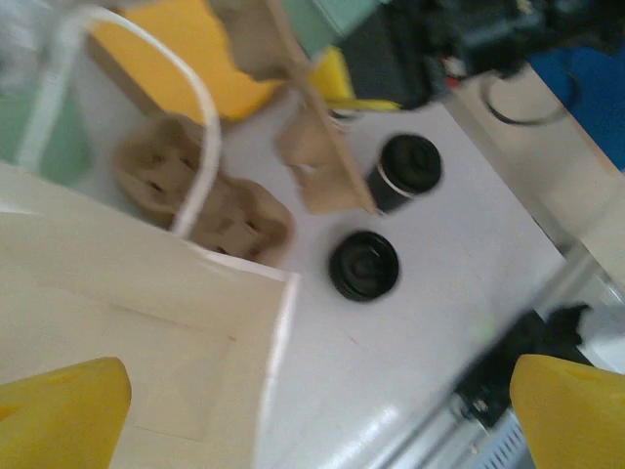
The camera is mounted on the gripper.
[request] In Hebrew reading order, which of the white handle located at (51,103) or the black lid located at (365,263) would be read first?
[reply] The black lid.
[request] After rotating the image a quarter turn to the left, would the black lid located at (365,263) sit above or below the white handle located at (51,103)?
[reply] Above.
[request] If pixel size alone were used to judge real size, would that method overestimate or underestimate the black lid located at (365,263) relative to the white handle located at (51,103)?
[reply] Underestimate.
[request] Does the black lid located at (365,263) fall short of being as close to the camera as the white handle located at (51,103)?
[reply] Yes.
